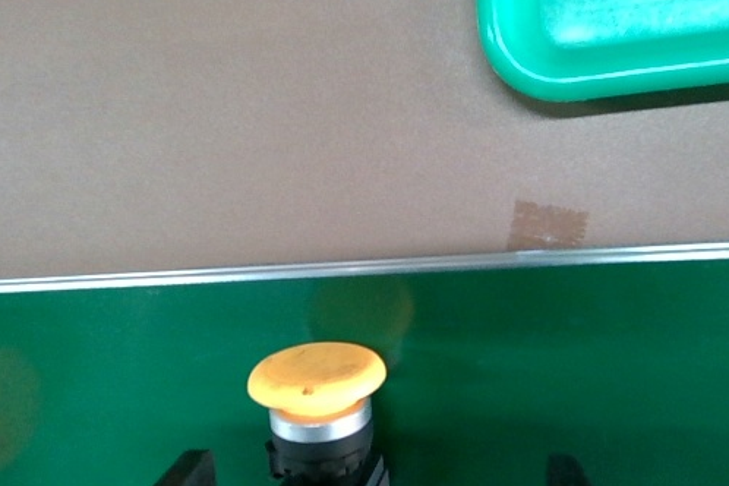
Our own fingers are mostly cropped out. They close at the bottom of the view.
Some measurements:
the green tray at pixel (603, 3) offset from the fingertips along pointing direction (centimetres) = 6.4
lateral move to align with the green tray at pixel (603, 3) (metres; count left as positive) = -0.079
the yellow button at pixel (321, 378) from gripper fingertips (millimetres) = 33
